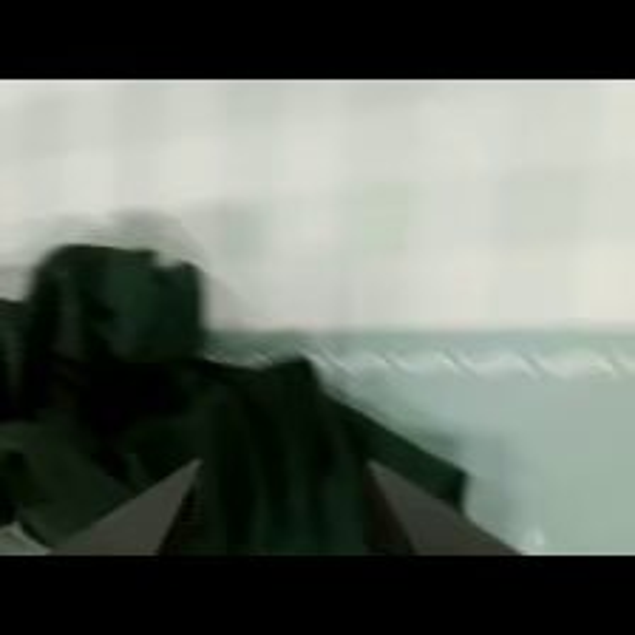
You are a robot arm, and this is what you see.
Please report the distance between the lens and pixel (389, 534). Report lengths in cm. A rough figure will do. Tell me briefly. 17cm, roughly.
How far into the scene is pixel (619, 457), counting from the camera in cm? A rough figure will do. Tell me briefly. About 31cm.
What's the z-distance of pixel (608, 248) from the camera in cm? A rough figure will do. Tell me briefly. About 30cm.
